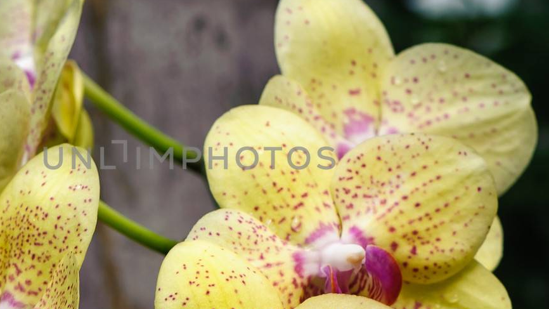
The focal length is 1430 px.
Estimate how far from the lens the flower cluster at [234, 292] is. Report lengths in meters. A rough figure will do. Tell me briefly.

Estimated at 0.32 m.

